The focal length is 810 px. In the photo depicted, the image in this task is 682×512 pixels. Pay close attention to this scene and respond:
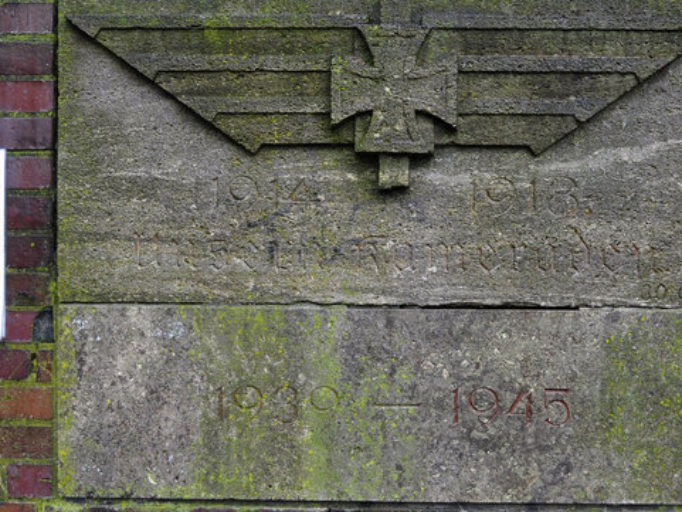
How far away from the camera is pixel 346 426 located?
2.05m

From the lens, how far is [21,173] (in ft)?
6.88

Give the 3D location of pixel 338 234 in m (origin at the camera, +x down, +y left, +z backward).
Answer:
(-0.05, 0.01, -2.04)

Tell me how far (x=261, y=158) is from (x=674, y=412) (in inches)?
47.7

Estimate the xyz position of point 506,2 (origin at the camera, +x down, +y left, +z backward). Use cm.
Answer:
(-63, -41, -197)

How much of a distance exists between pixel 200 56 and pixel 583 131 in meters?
0.97

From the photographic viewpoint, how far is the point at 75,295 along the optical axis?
2.09 metres

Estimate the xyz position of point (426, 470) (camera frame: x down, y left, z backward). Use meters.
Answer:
(0.54, -0.21, -2.03)

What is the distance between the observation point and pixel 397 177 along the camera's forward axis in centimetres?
199

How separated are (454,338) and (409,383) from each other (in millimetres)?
161

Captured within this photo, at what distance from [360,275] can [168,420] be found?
0.61 m

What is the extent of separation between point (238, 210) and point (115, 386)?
541 mm

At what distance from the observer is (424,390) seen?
2.03m

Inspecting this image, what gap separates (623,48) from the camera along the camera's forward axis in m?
1.95

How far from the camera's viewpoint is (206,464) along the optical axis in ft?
6.82

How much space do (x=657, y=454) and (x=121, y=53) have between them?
1.67 meters

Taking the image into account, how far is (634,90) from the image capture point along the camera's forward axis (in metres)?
1.96

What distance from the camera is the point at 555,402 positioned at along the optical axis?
200 cm
